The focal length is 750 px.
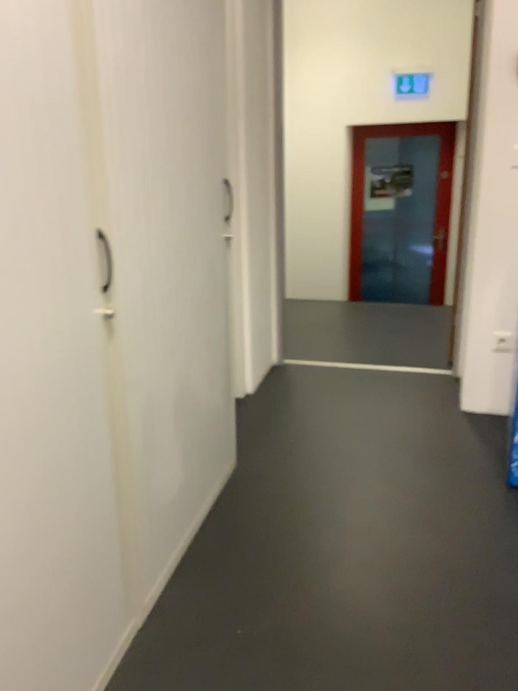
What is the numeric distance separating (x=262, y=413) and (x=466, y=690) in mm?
1818

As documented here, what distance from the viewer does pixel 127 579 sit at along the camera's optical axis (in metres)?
2.06

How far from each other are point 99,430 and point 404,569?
1.13 meters

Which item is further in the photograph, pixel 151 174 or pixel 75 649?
pixel 151 174

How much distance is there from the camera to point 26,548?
1492 millimetres

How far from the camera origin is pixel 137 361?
6.71 ft

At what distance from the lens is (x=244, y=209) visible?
3529 mm

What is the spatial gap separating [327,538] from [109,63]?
1.65m

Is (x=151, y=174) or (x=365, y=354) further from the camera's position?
(x=365, y=354)

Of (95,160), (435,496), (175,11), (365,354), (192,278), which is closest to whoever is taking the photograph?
(95,160)

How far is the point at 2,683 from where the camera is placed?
4.70 feet

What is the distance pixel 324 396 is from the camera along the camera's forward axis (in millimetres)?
3724

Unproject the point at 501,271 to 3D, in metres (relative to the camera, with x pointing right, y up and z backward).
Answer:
(1.03, 0.31, -3.23)

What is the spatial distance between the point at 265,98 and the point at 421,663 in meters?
2.56

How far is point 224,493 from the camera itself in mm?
2851

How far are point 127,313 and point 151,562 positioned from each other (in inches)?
31.3

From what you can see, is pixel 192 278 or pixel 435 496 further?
pixel 435 496

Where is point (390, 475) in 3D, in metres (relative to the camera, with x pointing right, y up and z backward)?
(0.51, -0.51, -2.94)

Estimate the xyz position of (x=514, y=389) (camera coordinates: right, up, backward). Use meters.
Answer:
(0.91, -0.16, -2.70)

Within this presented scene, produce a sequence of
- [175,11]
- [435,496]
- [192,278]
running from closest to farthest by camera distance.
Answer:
[175,11], [192,278], [435,496]

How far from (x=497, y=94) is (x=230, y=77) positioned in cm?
111

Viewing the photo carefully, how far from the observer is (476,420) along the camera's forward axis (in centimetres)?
338

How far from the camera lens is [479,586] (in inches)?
89.7
